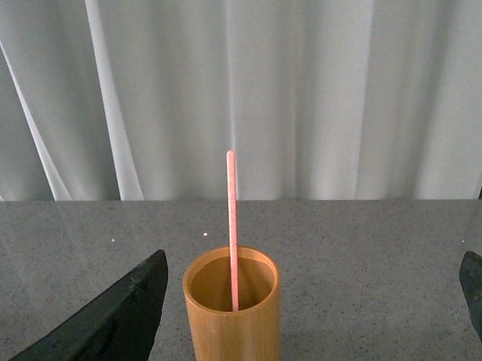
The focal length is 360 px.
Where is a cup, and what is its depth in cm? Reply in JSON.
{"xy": [236, 343], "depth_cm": 28.1}
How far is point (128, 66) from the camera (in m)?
0.512
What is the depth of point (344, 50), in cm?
51.0
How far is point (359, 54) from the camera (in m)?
0.506
